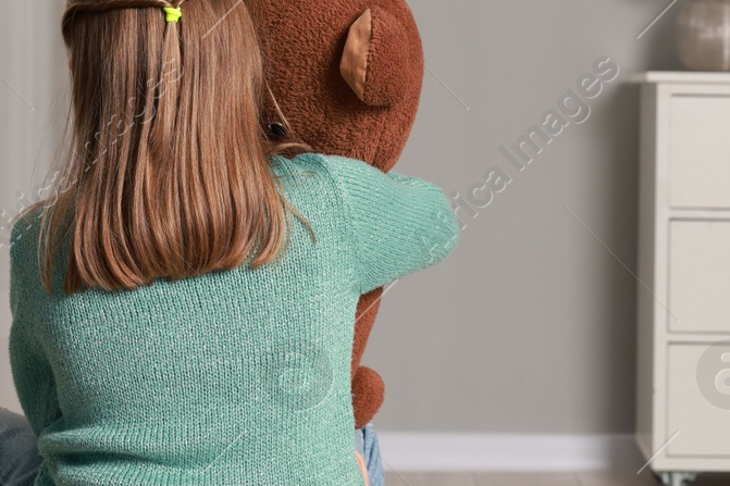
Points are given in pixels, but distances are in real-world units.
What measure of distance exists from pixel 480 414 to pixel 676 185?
2.47 feet

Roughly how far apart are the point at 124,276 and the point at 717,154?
1.90 m

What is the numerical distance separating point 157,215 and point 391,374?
7.08 ft

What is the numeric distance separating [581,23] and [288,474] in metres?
2.17

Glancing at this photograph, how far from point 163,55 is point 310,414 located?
0.95 feet

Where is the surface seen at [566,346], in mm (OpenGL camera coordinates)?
(456, -234, -3093)

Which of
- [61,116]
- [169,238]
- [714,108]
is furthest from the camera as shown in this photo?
[714,108]

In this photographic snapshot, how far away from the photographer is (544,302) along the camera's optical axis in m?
3.09

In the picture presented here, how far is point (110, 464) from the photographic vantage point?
103 cm

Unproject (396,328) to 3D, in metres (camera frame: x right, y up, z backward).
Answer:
(0.07, -0.19, -3.11)

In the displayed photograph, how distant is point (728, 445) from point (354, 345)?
1657mm

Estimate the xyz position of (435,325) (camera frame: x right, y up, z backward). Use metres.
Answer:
(0.16, -0.19, -3.11)

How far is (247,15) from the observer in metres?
1.09

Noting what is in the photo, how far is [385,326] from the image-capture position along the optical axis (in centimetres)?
312

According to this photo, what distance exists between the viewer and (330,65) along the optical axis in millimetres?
1191

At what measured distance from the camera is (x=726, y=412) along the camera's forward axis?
8.91 feet

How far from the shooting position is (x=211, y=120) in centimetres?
104

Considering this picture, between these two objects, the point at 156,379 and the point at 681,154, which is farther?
the point at 681,154

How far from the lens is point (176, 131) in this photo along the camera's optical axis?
40.7 inches

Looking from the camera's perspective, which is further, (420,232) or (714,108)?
(714,108)

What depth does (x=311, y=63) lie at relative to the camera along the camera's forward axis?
119 centimetres

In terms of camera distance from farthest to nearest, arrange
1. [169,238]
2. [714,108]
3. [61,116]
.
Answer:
[714,108] > [61,116] > [169,238]
